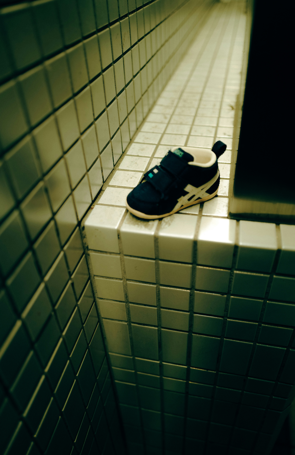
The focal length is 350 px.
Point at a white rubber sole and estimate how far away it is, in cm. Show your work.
Location: (170, 213)
Endpoints: (132, 214), (216, 194)
Size in the image = sqrt((216 - 132)**2 + (214 - 194)**2) = 86 px
True size ~ 11.5 cm
Depth = focal length * true size / size in the image = 350 * 11.5 / 86 = 46.8 cm
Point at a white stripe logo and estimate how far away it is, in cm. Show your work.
Location: (195, 192)
Endpoints: (173, 208), (218, 176)
Size in the image = sqrt((218 - 173)**2 + (208 - 176)**2) = 55 px
True size ~ 7.5 cm
Depth = focal length * true size / size in the image = 350 * 7.5 / 55 = 47.7 cm
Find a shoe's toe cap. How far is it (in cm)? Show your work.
Location: (144, 199)
Endpoints: (131, 191), (158, 209)
Size in the image = sqrt((158 - 131)**2 + (209 - 191)**2) = 32 px
True size ~ 4.4 cm
Depth = focal length * true size / size in the image = 350 * 4.4 / 32 = 48.1 cm
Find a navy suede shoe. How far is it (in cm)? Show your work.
Location: (177, 182)
Endpoints: (130, 210), (226, 148)
Size in the image = sqrt((226 - 130)**2 + (210 - 148)**2) = 114 px
True size ~ 15.3 cm
Depth = focal length * true size / size in the image = 350 * 15.3 / 114 = 47.0 cm
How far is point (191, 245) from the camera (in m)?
0.448
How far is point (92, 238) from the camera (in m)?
0.477
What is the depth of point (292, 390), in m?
0.585
